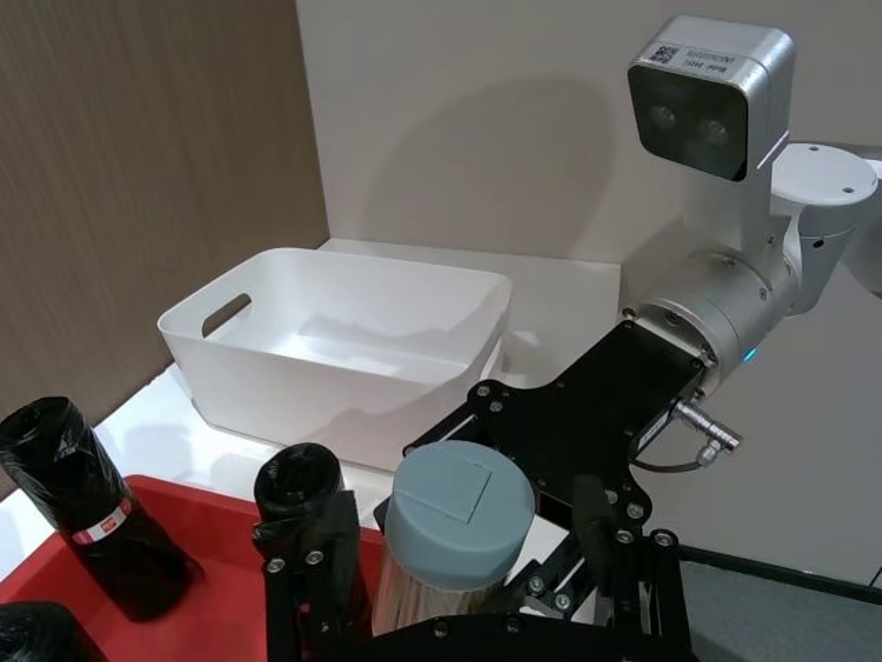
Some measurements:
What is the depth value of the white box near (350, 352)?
I'd estimate 64.4 centimeters.
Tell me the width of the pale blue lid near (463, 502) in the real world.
Roughly 4.4 centimeters.
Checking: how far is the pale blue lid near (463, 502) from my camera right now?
I'd estimate 17.6 centimeters.
